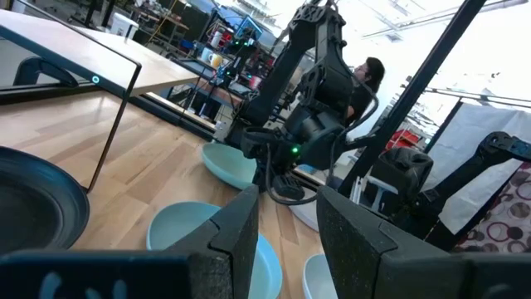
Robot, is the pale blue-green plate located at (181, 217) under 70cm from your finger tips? Yes.
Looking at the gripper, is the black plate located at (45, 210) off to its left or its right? Left.
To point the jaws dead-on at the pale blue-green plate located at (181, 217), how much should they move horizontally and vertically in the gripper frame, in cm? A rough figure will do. Left 14cm, down 17cm.
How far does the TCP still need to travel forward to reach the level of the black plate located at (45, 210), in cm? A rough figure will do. 14cm.
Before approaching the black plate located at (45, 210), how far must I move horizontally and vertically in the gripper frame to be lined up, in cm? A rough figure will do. Left 24cm, down 10cm.
